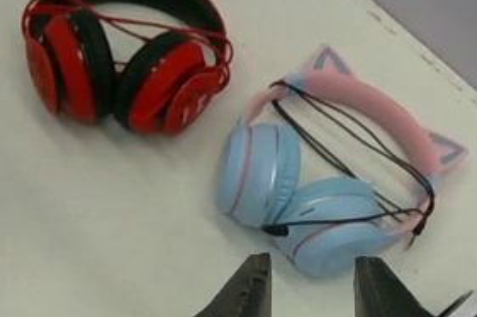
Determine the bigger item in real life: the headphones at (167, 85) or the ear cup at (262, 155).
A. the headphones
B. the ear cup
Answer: A
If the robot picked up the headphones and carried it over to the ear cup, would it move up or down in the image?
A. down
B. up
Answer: A
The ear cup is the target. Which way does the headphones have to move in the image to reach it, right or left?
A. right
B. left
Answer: A
